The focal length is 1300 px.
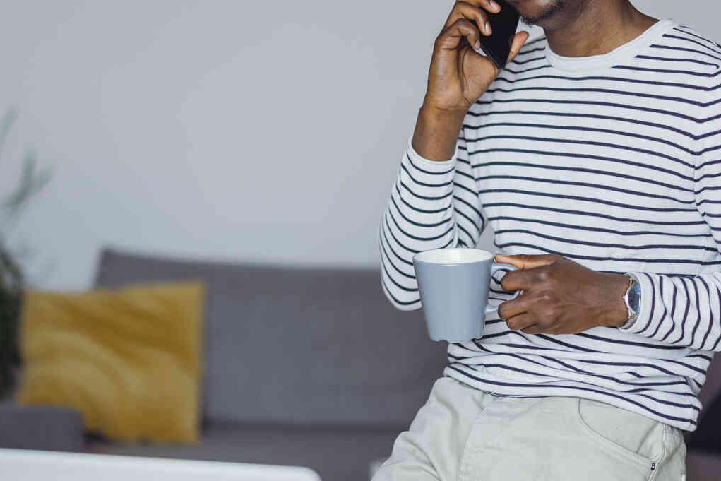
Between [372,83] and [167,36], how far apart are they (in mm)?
628

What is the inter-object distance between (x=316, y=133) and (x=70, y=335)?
38.7 inches

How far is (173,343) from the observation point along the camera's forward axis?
3419 millimetres

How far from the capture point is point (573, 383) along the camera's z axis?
1462 millimetres

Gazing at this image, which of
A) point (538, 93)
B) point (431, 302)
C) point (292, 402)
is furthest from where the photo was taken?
point (292, 402)

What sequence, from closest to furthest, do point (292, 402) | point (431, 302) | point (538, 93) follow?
1. point (431, 302)
2. point (538, 93)
3. point (292, 402)

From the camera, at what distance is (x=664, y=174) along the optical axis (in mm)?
1445

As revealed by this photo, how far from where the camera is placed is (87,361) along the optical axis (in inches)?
131

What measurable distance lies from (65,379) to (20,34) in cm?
116

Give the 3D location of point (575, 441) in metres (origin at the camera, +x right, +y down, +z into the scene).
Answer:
(0.23, 0.22, 1.42)

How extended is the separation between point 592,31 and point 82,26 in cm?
262

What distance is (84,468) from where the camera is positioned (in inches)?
35.8

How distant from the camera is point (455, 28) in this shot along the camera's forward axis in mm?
1517

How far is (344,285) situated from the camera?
11.9 ft

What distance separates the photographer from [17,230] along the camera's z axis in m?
3.94

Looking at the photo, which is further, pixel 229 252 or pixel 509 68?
pixel 229 252

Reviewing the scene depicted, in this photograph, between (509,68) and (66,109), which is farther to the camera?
(66,109)

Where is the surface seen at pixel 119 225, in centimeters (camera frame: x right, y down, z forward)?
(-73, -4, 392)

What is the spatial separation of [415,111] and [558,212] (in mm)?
2426

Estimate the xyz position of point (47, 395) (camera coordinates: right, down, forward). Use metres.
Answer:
(-0.81, 0.40, 3.32)

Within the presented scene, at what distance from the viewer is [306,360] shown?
354 cm

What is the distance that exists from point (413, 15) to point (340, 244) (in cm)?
71
